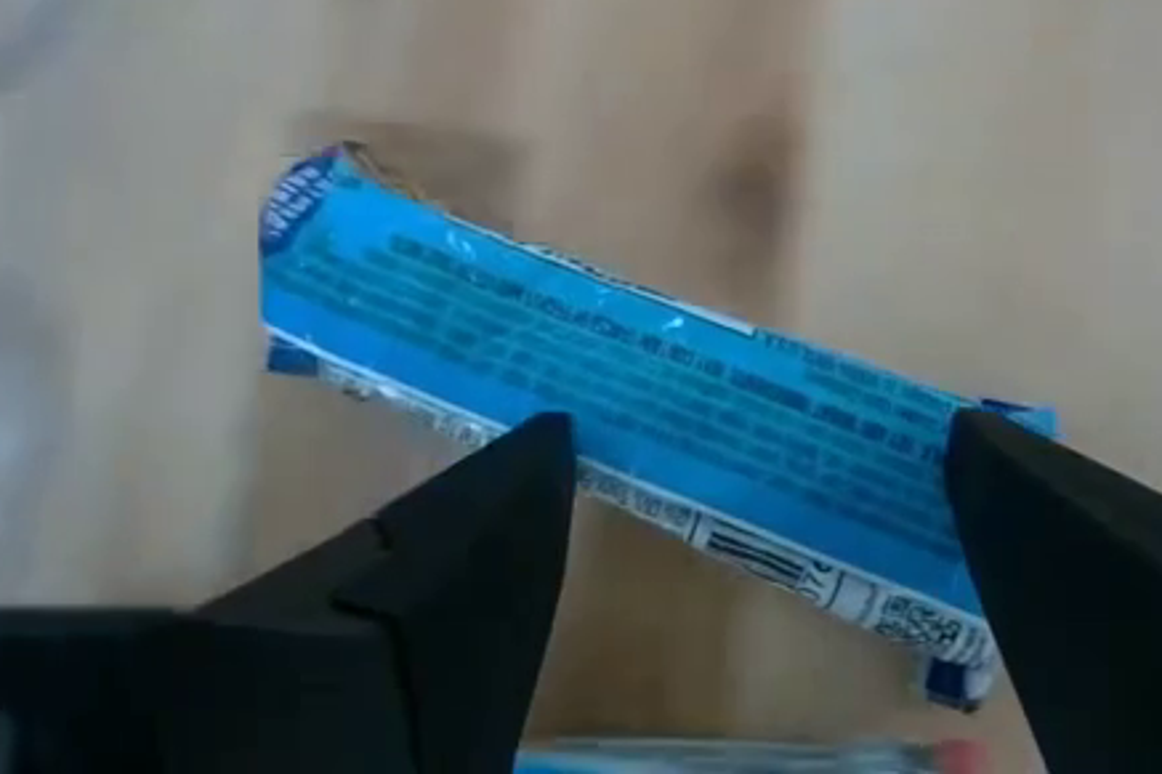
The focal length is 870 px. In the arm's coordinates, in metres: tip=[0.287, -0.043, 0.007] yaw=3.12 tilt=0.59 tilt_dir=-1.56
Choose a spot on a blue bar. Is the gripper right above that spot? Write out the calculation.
Blue bar: pixel (634, 408)
Spot straight below the gripper: (769, 455)
Offset right in the picture ≈ -0.018 m
Offset up in the picture ≈ 0.006 m
Picture right, in the arm's axes = (cos(yaw), sin(yaw)) = (cos(3.12), sin(3.12)) = (-1.000, 0.022)
Picture up, in the arm's axes = (-sin(yaw), cos(yaw)) = (-0.022, -1.000)
Move = offset right × picture right + offset up × picture up = -0.018 × (-1.000, 0.022) + 0.006 × (-0.022, -1.000) = (0.018, -0.006) m
Target = tip + move = (0.287, -0.043) + (0.018, -0.006) = (0.305, -0.049) m
Distance to move = √(0.018² + (-0.006)²) = 0.019 m
Lined up (within 0.02 m)? 0.019 < 0.02, so yes
